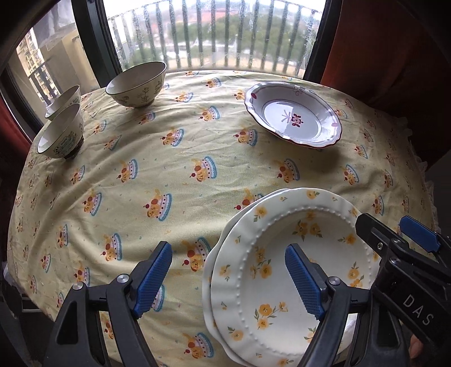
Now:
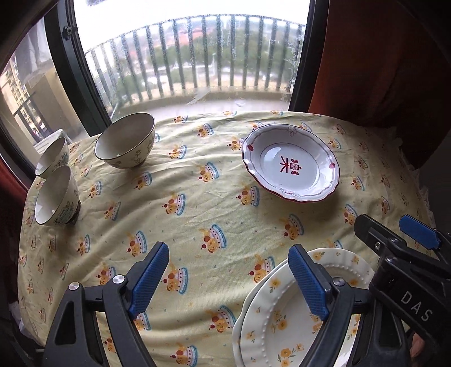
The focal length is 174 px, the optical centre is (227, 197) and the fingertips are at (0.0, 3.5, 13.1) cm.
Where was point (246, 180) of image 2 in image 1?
[246, 123]
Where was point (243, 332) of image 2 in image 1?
[217, 266]
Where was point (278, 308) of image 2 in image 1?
[261, 245]
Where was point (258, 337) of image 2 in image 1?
[233, 275]
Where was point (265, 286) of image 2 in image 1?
[249, 213]
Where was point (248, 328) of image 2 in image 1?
[223, 261]
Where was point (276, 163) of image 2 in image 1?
[278, 114]
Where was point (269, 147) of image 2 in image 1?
[273, 101]
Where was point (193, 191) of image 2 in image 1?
[192, 127]
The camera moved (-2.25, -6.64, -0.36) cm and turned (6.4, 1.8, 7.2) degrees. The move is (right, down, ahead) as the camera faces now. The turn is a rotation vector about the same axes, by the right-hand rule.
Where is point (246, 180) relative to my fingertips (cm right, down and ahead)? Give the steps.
In image 1: (246, 123)
Lens distortion: too large to triangulate
Estimated depth ≈ 28.8 cm
Right of the camera = (x - centre x) · depth / focal length = (246 - 227) · 28.8 / 174 = 3.1 cm
Down from the camera = (y - centre y) · depth / focal length = (180 - 197) · 28.8 / 174 = -2.8 cm
Offset = (right, down, depth) - fingertips = (3.1, -2.8, 28.8) - (0.0, 3.5, 13.1) = (3.1, -6.3, 15.7) cm
Between the fingers? no
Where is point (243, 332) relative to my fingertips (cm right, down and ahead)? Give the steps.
In image 1: (217, 266)
Lens distortion: too large to triangulate
Estimated depth ≈ 14.5 cm
Right of the camera ≈ 1.8 cm
Down from the camera ≈ 14.6 cm
Offset = (right, down, depth) - fingertips = (1.8, 14.6, 14.5) - (0.0, 3.5, 13.1) = (1.8, 11.1, 1.4) cm
Between the fingers? no
